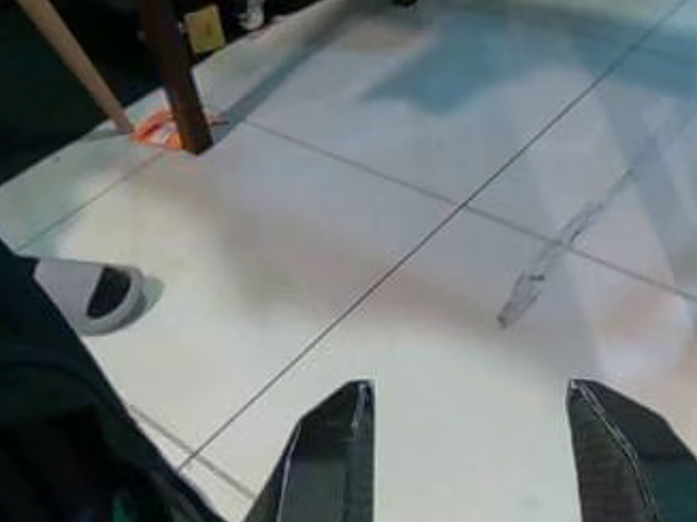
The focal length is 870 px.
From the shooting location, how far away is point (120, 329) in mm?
1203

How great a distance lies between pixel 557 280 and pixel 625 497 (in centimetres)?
108.2

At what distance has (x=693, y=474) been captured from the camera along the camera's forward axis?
83mm

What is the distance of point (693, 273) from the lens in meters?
1.109

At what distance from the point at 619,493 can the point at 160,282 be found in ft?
3.970

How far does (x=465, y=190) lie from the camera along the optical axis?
1.306m

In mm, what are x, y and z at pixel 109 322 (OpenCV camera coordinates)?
(-323, 85, 1195)

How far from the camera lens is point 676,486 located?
0.081 meters

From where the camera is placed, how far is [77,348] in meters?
0.273

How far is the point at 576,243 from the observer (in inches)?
46.60

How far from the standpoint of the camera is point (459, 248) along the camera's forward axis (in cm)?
121.3

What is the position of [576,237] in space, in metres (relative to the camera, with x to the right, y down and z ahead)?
(0.317, -0.032, 1.194)

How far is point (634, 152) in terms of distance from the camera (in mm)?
1310

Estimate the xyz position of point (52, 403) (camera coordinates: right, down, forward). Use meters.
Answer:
(-0.085, 0.041, 0.254)
